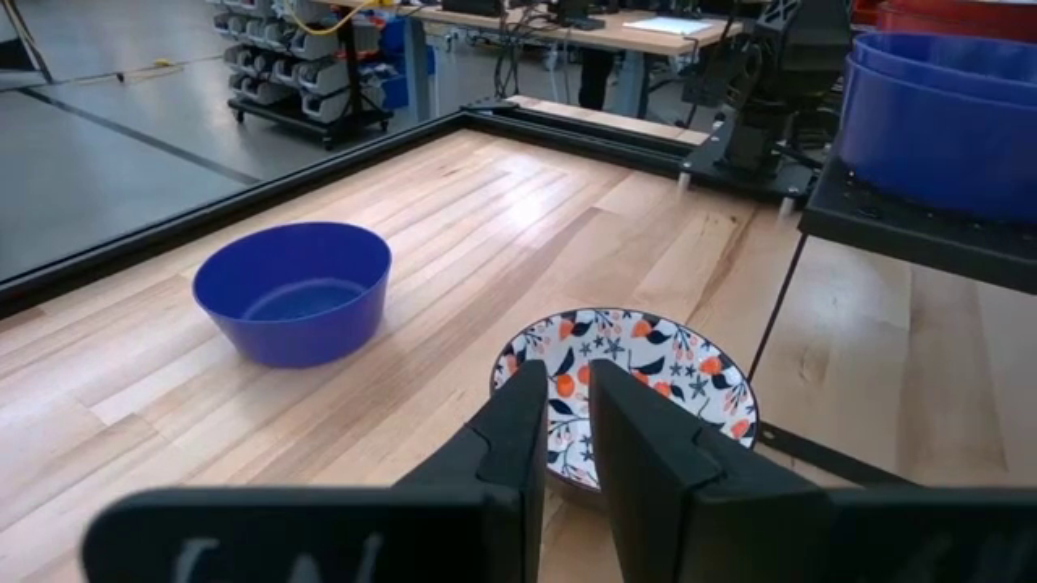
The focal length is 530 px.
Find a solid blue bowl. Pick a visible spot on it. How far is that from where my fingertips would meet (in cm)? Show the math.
Where the fingertips would meet: at (571, 389), depth ≈ 11.0 cm
Solid blue bowl: at (289, 285), depth ≈ 38.3 cm
Forward = object depth - fingertip depth = 38.3 - 11.0 = 27.3 cm
Right of the fingertips ≈ -18.1 cm
Down from the fingertips ≈ -2.7 cm
Total distance = √(forward² + right² + down²) = √(27.3² + (-18.1)² + (-2.7)²) = 32.9 cm
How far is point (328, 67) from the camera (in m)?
2.832
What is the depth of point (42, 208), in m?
2.310
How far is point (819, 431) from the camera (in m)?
0.296
